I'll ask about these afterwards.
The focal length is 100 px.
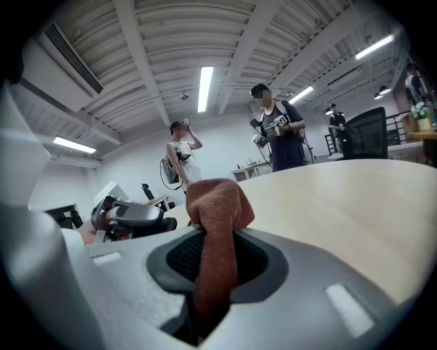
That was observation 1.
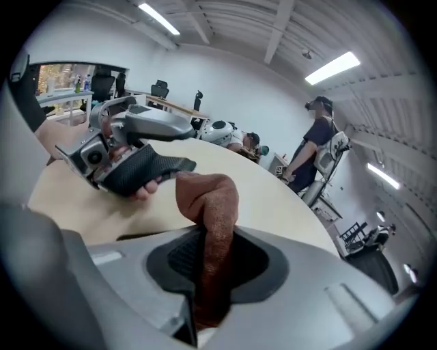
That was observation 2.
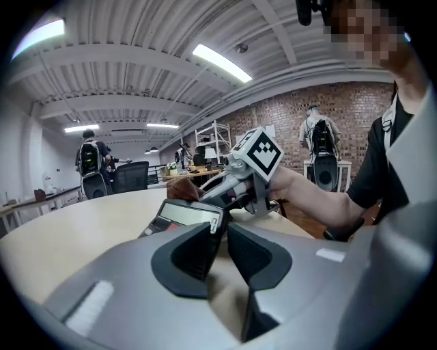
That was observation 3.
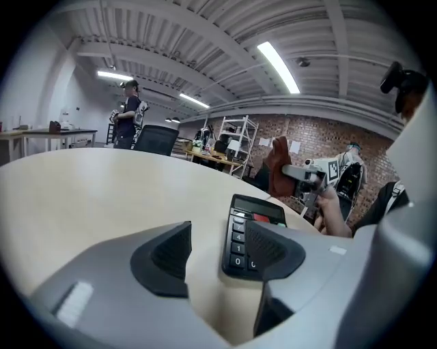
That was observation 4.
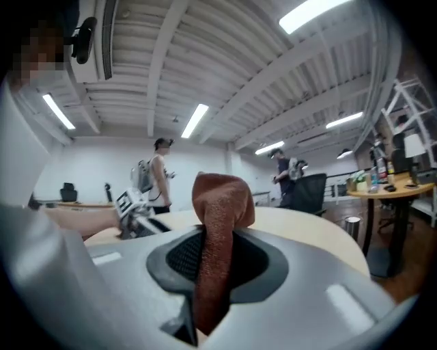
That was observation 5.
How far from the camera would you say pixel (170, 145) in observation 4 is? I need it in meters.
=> 1.06 m
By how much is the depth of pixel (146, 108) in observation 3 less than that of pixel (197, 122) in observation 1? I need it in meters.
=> 0.81 m
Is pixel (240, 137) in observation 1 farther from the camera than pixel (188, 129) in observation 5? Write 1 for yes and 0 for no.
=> 1
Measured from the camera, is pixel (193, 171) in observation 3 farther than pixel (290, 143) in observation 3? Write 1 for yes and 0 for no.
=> 0
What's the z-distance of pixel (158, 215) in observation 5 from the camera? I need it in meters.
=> 0.67 m
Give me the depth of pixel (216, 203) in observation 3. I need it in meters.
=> 0.16 m
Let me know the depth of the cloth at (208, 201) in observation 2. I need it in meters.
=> 0.09 m
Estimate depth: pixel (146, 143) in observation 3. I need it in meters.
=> 4.42 m
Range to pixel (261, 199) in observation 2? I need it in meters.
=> 0.32 m
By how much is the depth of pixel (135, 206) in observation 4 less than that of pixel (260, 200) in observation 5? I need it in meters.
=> 4.63 m
